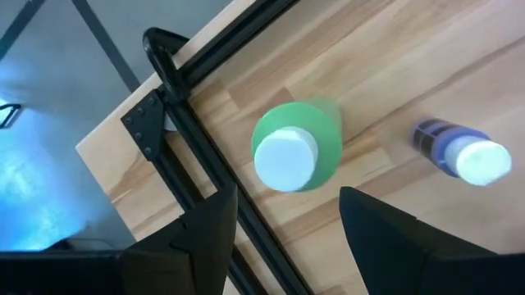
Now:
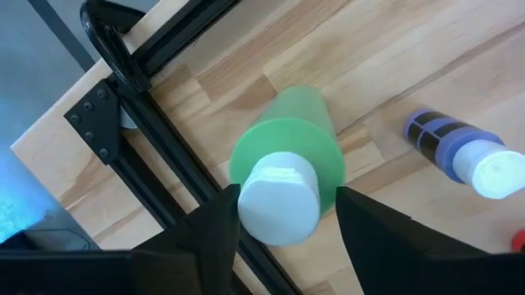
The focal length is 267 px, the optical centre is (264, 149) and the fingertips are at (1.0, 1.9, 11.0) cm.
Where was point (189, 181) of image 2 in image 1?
[216, 178]
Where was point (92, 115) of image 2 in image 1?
[142, 118]
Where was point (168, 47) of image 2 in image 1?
[206, 64]
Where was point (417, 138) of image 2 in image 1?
[419, 142]
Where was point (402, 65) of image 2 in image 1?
[407, 79]
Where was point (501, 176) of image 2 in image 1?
[482, 164]
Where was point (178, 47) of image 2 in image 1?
[214, 64]
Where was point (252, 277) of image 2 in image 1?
[269, 277]
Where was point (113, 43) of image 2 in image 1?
[164, 61]
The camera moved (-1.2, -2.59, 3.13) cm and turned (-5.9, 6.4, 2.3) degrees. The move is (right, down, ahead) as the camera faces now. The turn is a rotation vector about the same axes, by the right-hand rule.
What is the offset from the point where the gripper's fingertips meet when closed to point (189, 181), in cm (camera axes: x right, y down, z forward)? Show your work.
In image 1: (216, 178)
Lens distortion: small
With the camera's turn undone = (216, 178) rotated by (5.9, -6.4, -2.3) degrees = (186, 153)
Shift in y = 153 − 181 = -28 px
Pixels from centre = 153 − 149 = 4 px
Depth = (focal length × move down − pixels from centre × move ahead) ÷ shift = (267 × (-2.59) − 4 × 3.13) ÷ (-28) = (-691.53 − 12.52) ÷ (-28) = -704.05 ÷ (-28) = 25.1 cm
Right of the camera = (x − centre x) × depth ÷ focal length = (189 − 264) × 25.1 ÷ 267 = -7.1 cm
Down from the camera = (y − centre y) × depth ÷ focal length = (181 − 149) × 25.1 ÷ 267 = 3.0 cm
Offset = (right, down, depth) − fingertips = (-7.1, 3.0, 25.1) − (1.0, 1.9, 11.0) = (-8.1, 1.1, 14.1) cm
Between the fingers? no
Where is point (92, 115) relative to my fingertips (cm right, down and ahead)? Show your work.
In image 1: (142, 118)
Lens distortion: small
With the camera's turn undone = (142, 118) rotated by (5.9, -6.4, -2.3) degrees = (99, 93)
Shift in y = 93 − 115 = -22 px
Pixels from centre = 93 − 149 = -56 px
Depth = (focal length × move down − pixels from centre × move ahead) ÷ shift = (267 × (-2.59) − (-56) × 3.13) ÷ (-22) = (-691.53 − (-175.28)) ÷ (-22) = -516.25 ÷ (-22) = 23.5 cm
Right of the camera ≈ -15.4 cm
Down from the camera ≈ -3.1 cm
Offset = (right, down, depth) − fingertips = (-15.4, -3.1, 23.5) − (1.0, 1.9, 11.0) = (-16.4, -5.0, 12.5) cm
Between the fingers? no
